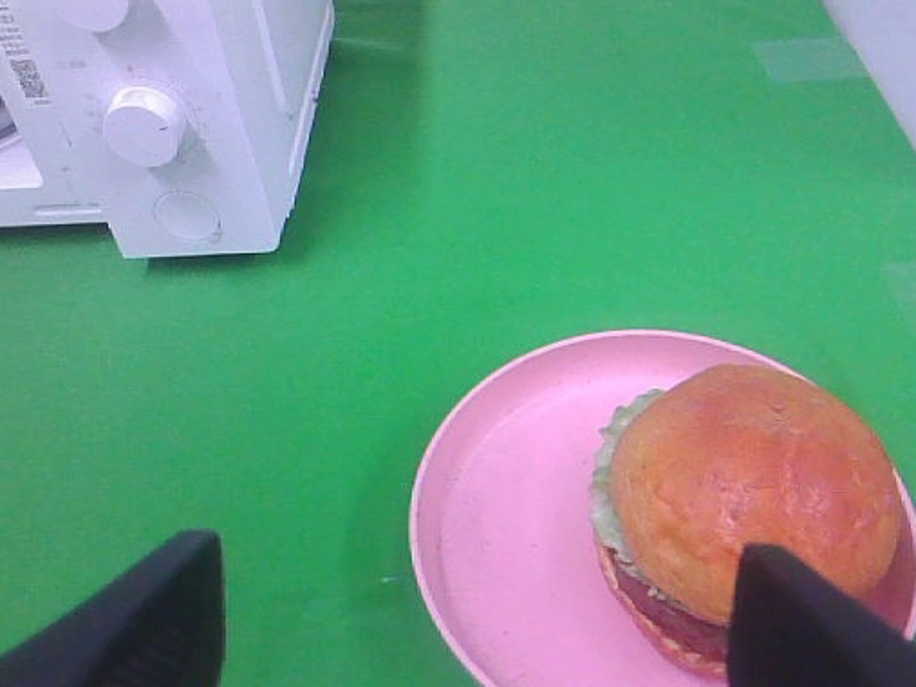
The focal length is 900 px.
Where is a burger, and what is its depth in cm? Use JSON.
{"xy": [741, 456], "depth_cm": 31.4}
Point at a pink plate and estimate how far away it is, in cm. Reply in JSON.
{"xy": [519, 601], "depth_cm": 38.5}
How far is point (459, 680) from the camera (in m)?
0.367
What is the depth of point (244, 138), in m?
0.465
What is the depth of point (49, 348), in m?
0.503
